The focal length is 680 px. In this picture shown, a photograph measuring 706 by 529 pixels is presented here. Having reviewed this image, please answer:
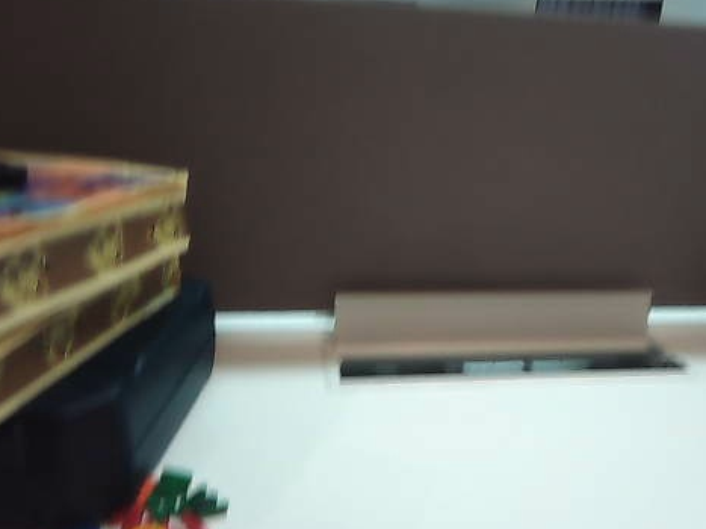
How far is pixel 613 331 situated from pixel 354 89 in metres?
0.392

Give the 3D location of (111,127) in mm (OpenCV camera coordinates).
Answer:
(-226, -128, 681)

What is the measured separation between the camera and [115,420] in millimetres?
446

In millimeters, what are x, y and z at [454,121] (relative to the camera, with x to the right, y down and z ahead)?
(105, -147, 710)

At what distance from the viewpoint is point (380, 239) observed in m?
0.742

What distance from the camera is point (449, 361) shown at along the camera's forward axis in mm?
704

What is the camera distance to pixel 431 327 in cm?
73.9

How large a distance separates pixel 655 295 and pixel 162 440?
1.918 ft

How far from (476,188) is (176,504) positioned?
44.1cm

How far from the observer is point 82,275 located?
463 mm

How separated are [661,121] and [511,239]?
204 mm

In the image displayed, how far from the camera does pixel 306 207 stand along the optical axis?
72.5 centimetres

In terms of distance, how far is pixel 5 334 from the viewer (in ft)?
1.346

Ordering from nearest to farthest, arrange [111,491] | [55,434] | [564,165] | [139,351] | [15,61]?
[55,434] → [111,491] → [139,351] → [15,61] → [564,165]

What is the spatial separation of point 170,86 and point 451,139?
27.7 centimetres

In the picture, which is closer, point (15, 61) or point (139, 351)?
point (139, 351)

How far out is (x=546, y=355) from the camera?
719 mm

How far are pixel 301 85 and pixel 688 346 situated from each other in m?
0.509

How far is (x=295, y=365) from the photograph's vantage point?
2.274 feet

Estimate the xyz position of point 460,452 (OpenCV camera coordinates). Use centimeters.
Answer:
(8.5, 15.1, 53.6)

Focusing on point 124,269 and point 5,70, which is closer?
point 124,269

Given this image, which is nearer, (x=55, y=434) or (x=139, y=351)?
(x=55, y=434)

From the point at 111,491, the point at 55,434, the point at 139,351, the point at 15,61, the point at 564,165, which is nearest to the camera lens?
the point at 55,434
